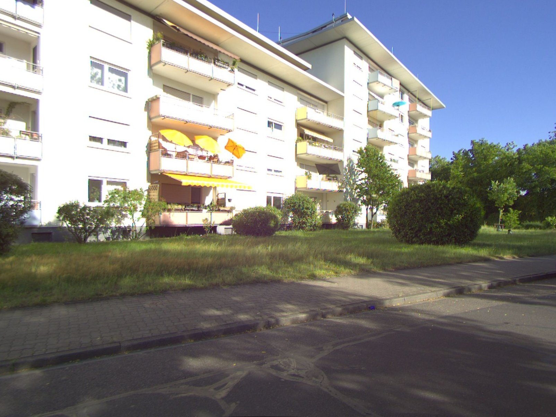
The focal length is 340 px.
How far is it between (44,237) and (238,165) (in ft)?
41.5

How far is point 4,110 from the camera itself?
14.6 m

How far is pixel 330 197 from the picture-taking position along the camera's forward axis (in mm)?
32577

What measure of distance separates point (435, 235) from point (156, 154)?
1386 cm

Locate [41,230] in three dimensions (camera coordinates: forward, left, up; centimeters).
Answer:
(1460, 1039, -94)

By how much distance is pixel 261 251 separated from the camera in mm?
9074

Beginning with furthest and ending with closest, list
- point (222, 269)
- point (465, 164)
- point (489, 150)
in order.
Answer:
point (465, 164), point (489, 150), point (222, 269)

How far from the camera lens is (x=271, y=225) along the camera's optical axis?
18.8 m

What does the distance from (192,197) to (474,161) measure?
48573 mm

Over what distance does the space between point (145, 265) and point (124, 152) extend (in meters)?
12.0

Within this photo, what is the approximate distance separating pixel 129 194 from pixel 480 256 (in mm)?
13981

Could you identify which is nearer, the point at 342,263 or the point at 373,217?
the point at 342,263

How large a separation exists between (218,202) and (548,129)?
171 ft

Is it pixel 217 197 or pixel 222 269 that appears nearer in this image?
pixel 222 269

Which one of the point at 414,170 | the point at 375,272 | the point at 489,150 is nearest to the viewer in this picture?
the point at 375,272

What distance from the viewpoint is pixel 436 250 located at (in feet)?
39.4

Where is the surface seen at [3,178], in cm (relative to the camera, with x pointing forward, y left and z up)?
(922, 766, 80)

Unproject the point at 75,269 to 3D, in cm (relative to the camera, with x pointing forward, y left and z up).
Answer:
(652, 397, -115)

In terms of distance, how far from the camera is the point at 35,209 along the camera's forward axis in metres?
14.1

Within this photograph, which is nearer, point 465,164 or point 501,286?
point 501,286

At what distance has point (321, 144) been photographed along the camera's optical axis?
33.1 metres

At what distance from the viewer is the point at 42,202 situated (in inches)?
569

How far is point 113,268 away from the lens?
267 inches
